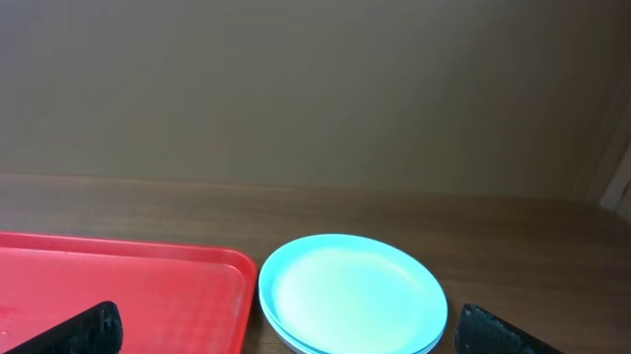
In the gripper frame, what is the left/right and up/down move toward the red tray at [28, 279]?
Move the gripper 28.7 cm to the left and 17.3 cm down.
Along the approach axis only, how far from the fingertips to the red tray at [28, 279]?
That'd be 22.9 cm.
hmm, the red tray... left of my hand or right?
For the red tray, it's left.
